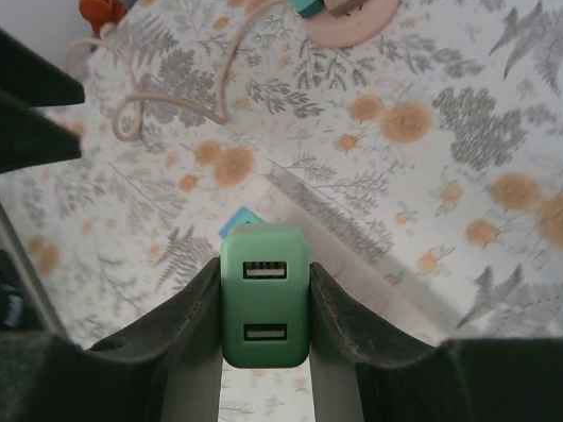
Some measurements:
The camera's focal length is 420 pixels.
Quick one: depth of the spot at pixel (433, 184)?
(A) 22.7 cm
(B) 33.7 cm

B

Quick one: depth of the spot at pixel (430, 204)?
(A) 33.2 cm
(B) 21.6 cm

A

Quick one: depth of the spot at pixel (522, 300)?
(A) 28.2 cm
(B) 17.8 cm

A

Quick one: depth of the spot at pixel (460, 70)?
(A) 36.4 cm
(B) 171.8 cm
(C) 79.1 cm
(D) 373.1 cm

A

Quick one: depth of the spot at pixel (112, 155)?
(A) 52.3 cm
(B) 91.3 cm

A

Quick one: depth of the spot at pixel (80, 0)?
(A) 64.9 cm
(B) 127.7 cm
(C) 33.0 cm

A

